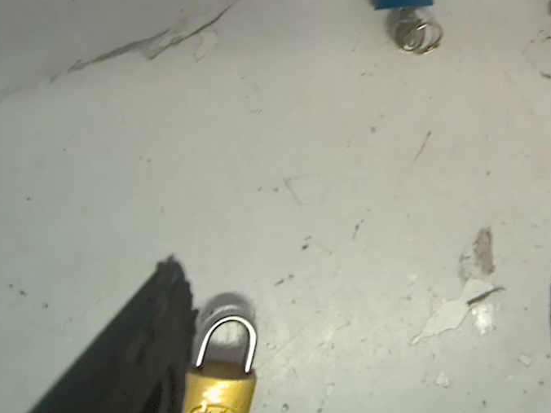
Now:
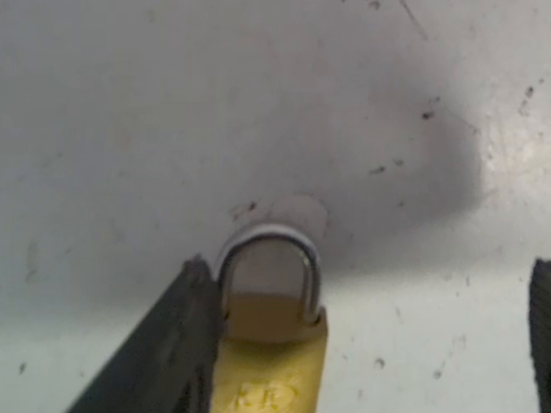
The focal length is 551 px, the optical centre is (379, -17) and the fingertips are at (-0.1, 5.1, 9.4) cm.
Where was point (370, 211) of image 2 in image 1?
[277, 307]
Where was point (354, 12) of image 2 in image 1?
[265, 195]
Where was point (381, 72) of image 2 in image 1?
[280, 225]
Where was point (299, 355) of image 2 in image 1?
[238, 390]
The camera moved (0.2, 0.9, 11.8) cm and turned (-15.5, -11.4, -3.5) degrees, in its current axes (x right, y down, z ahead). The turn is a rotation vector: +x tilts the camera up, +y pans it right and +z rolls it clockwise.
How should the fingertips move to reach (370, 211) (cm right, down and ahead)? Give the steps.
Match in image 1: (277, 307)
Lens distortion: small, but non-square pixels can throw off triangulation
Depth by eye ≈ 10.9 cm
Right of the camera ≈ -0.2 cm
Down from the camera ≈ 4.2 cm
Offset = (right, down, depth) − fingertips = (-0.2, 4.2, 10.9) − (-0.1, 5.1, 9.4) = (-0.1, -0.9, 1.5) cm
Would closing now pinch that exact spot? no
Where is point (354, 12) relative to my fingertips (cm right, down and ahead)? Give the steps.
Match in image 1: (265, 195)
Lens distortion: small
Corrected for the turn = (265, 195) rotated by (15.5, 11.4, 3.5) degrees = (373, 30)
Shift in x = 373 − 354 = 19 px
Pixels from centre = 373 − 379 = -6 px
Depth = (focal length × move right − pixels from centre × move ahead) ÷ shift = (551 × 0.2 − (-6) × 11.8) ÷ 19 = (110.2 − (-70.8)) ÷ 19 = 181 ÷ 19 = 9.5 cm
Right of the camera = (x − centre x) × depth ÷ focal length = (354 − 379) × 9.5 ÷ 551 = -0.4 cm
Down from the camera = (y − centre y) × depth ÷ focal length = (12 − (-17)) × 9.5 ÷ 551 = 0.5 cm
Offset = (right, down, depth) − fingertips = (-0.4, 0.5, 9.5) − (-0.1, 5.1, 9.4) = (-0.3, -4.6, 0.1) cm
Would closing now pinch that exact spot? no
